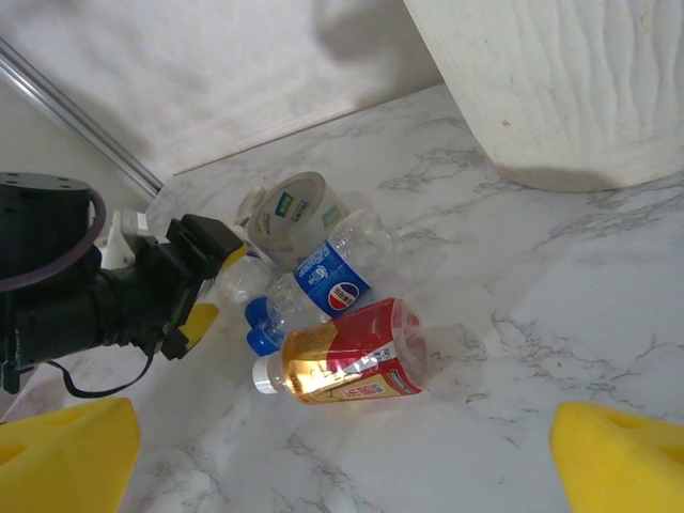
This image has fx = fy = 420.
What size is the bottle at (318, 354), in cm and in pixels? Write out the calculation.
Actual size ~ 13.3 cm
Opposite edges: (256, 361), (426, 344)
Apparent size = sqrt((426 - 256)**2 + (361 - 344)**2) = 171 px
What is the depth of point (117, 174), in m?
0.861
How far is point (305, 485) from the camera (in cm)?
29.5
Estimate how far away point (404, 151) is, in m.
0.478
